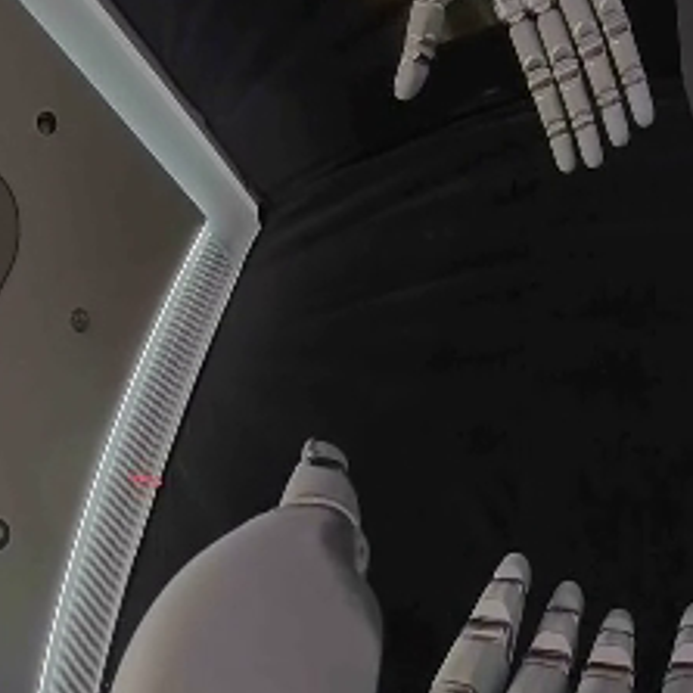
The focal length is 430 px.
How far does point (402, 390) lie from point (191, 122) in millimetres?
1311

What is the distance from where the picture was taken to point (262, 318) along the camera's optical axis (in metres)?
1.429

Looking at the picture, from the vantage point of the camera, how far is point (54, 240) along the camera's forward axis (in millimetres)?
1266

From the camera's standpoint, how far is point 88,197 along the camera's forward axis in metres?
1.361

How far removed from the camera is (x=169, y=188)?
63.17 inches

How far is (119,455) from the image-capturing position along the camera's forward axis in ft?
4.403

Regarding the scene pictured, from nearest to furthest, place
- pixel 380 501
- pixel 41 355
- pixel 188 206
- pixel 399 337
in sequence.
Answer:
pixel 380 501
pixel 399 337
pixel 41 355
pixel 188 206

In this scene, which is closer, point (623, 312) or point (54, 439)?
point (623, 312)

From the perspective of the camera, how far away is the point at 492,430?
0.677 m

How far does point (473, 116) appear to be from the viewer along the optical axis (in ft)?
4.090

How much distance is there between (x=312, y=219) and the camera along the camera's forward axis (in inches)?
61.49

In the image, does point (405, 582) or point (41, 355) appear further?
point (41, 355)

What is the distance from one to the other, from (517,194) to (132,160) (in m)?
1.359

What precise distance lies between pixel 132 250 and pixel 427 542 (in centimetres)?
137.5

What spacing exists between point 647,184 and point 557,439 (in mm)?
506

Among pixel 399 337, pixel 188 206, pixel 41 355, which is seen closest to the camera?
pixel 399 337

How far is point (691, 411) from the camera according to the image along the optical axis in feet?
1.539

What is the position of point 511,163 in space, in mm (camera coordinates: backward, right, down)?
(-1013, 410, -398)

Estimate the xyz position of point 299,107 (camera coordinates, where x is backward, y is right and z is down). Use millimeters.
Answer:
(-1491, -182, -709)

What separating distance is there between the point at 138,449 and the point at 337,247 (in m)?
0.884

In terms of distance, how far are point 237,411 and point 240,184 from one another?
920 mm

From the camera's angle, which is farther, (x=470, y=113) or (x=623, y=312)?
(x=470, y=113)

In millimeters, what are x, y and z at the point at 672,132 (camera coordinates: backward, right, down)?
(-734, 702, -435)
